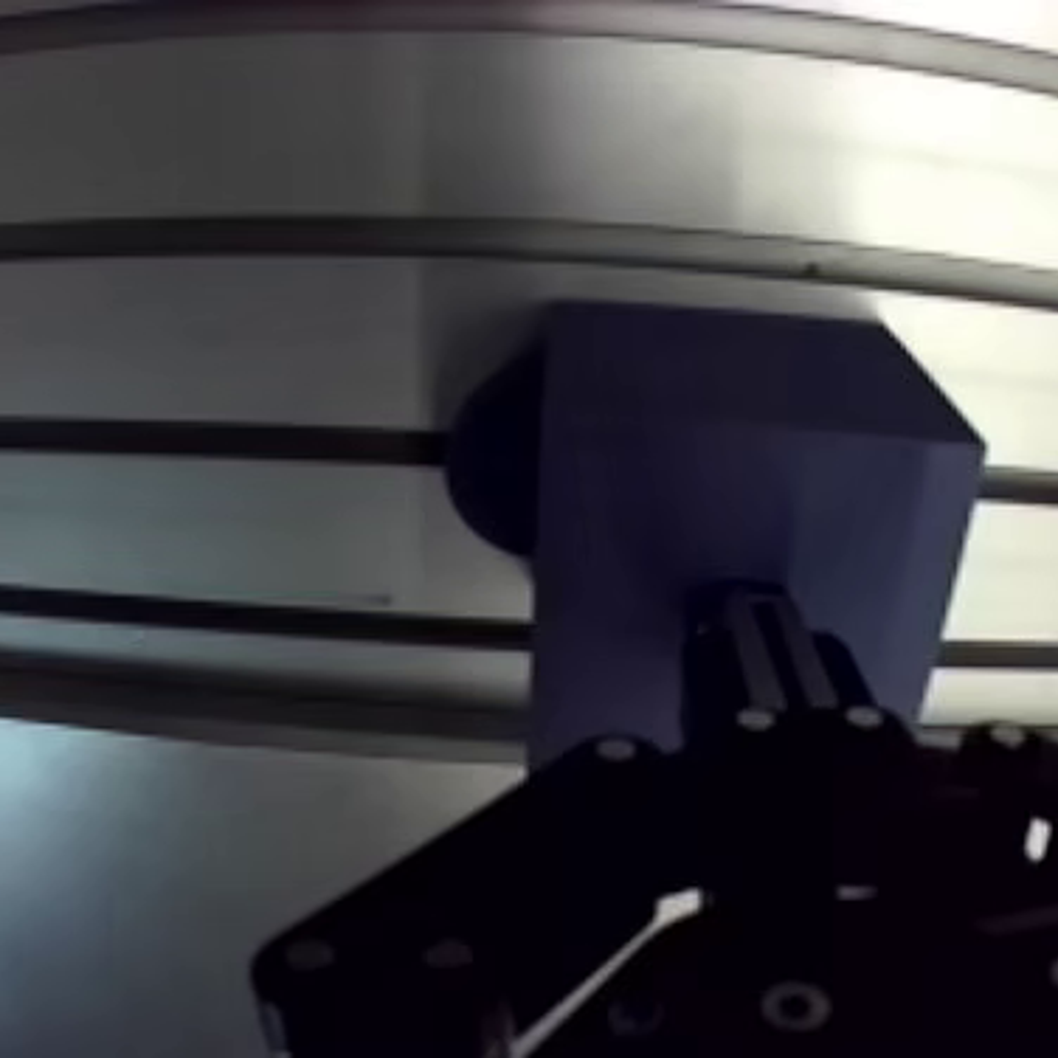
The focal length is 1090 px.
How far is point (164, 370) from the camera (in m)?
0.238
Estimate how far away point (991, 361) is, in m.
0.234
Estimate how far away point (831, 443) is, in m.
0.172
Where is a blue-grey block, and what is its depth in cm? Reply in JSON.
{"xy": [761, 454], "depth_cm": 17.3}
